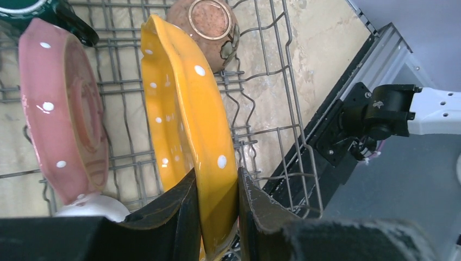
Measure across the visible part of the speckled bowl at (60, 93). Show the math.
True size ≈ 16.3 cm
Edge pixels: (42, 20), (83, 195)
Size in the image = √((83 - 42)² + (195 - 20)²) = 180 px
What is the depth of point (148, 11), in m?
0.392
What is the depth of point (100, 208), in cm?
30.8
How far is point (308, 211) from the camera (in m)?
0.455
